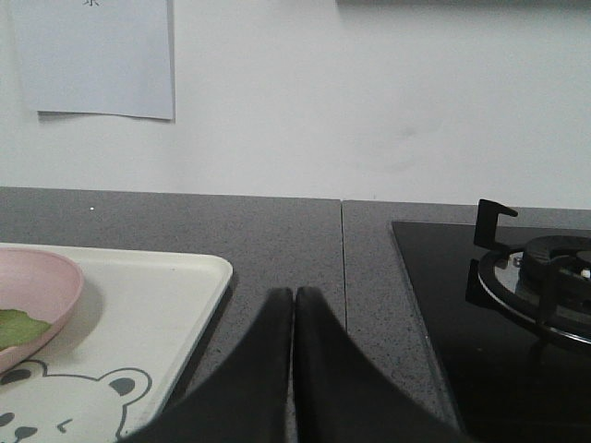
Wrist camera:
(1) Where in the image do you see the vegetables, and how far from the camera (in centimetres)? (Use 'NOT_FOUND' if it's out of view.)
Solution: (14,327), 27.3 cm
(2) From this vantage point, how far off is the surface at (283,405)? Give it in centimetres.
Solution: The z-distance from the camera to the surface at (283,405) is 6.7 cm.
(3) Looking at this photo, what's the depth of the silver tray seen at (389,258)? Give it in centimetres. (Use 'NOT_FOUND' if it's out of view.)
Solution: NOT_FOUND
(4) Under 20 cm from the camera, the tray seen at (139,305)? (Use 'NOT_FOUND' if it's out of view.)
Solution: No.
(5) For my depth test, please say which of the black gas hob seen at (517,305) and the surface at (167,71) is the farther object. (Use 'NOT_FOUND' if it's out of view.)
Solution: Given the black gas hob seen at (517,305) and the surface at (167,71), the farther one from the lens is the surface at (167,71).
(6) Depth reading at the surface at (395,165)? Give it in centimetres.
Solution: The depth of the surface at (395,165) is 63.5 cm.
